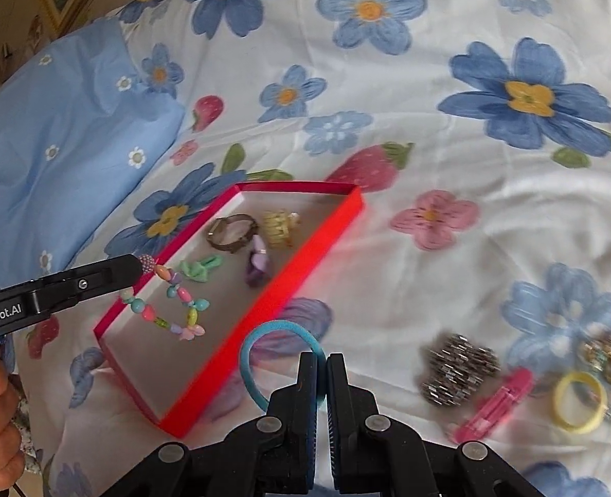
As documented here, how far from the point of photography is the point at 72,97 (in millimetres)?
638

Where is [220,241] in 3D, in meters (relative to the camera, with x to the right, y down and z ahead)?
(-0.107, -0.010, 0.391)

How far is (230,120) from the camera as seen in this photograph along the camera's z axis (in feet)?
2.06

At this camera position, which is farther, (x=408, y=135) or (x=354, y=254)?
(x=408, y=135)

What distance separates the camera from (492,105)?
368 mm

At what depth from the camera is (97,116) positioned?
26.92 inches

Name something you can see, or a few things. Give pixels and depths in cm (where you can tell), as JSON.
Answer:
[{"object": "blue pillow", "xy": [69, 132], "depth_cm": 64.2}, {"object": "pink clip", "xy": [496, 405], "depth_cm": 13.1}, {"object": "colourful bead bracelet", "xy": [171, 307]}, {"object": "yellow ring", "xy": [577, 399]}, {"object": "silver chain", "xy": [456, 369]}, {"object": "blue hair tie", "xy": [277, 326]}]

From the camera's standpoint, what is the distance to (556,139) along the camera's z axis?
0.28 meters

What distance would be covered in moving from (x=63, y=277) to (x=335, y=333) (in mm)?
176

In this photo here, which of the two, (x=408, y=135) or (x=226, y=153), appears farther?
(x=226, y=153)

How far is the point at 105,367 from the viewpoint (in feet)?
0.89

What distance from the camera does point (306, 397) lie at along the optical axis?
85 mm

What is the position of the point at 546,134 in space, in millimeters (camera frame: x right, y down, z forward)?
(304, -156, 298)

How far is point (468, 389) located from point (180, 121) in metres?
0.81

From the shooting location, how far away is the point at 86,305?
405 millimetres

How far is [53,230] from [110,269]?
62.0 cm

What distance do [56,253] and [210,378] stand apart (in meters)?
0.56

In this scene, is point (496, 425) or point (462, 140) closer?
point (496, 425)
